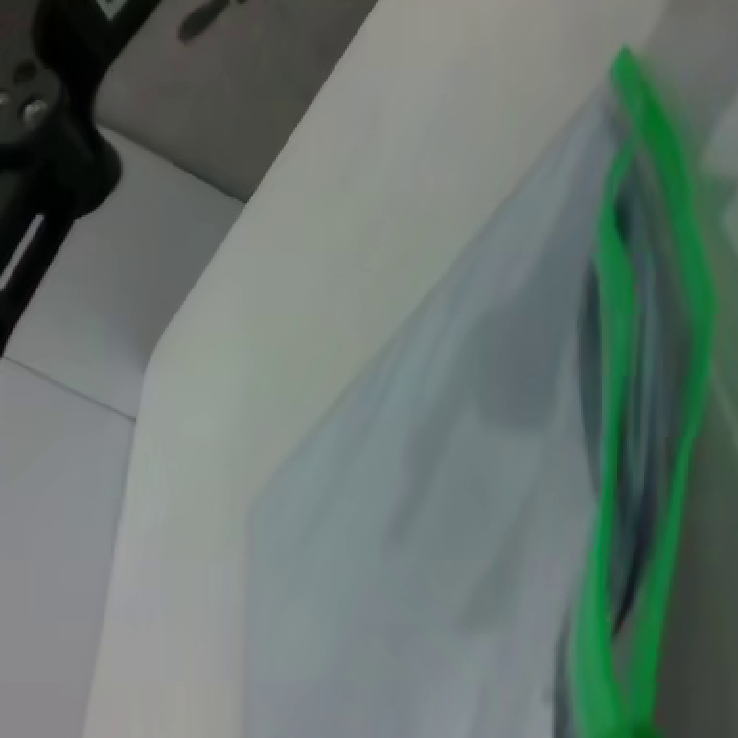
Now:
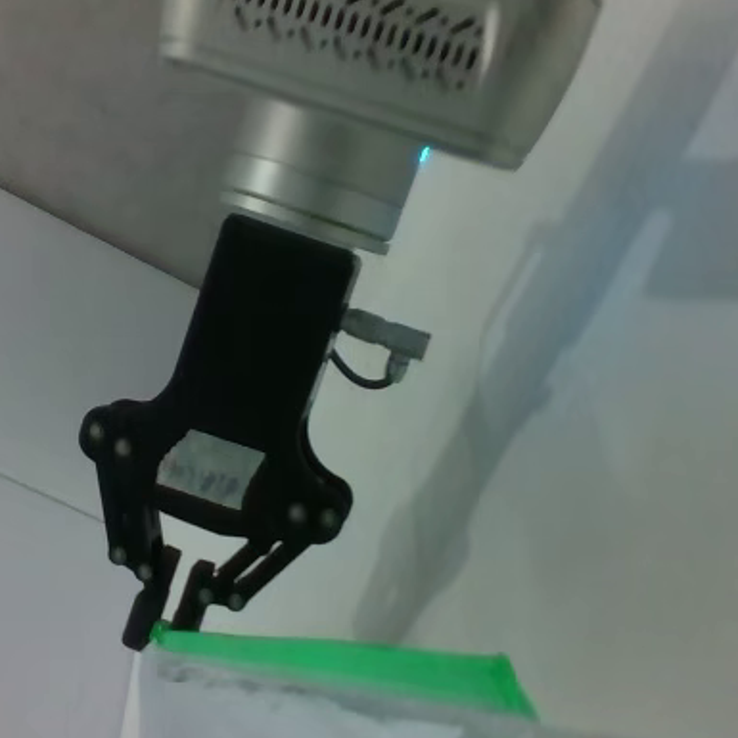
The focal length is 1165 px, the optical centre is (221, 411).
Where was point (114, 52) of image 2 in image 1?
out of view
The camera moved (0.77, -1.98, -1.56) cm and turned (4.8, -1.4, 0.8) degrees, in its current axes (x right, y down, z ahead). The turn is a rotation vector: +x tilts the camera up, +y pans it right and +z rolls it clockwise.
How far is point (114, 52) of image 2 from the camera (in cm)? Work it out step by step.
Match in image 1: out of view, so can't triangulate
Depth by eye ≈ 100.4 cm
